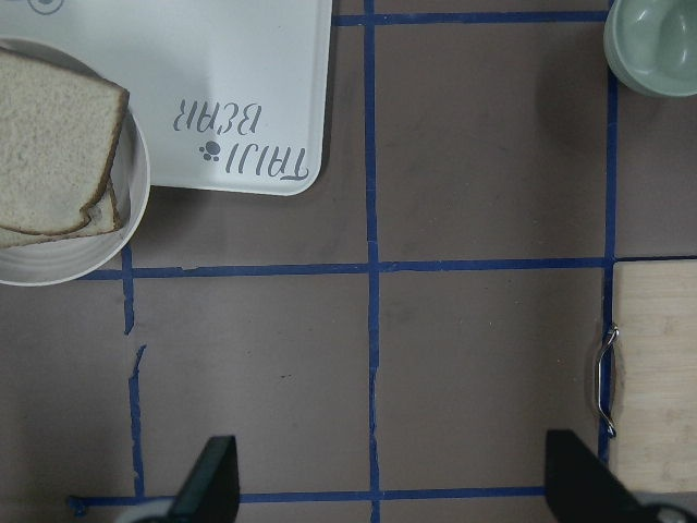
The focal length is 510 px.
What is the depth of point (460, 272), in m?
0.507
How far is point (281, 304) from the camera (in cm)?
50.8
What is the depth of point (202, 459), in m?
0.129
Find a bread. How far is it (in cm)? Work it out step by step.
Pixel: (61, 114)
Opposite edges: (64, 69), (64, 233)
Span in pixels = 233 - 69 = 164 px
True span ≈ 12.6 cm
Depth = focal length × true span / span in pixels = 510 × 12.6 / 164 = 39.2 cm
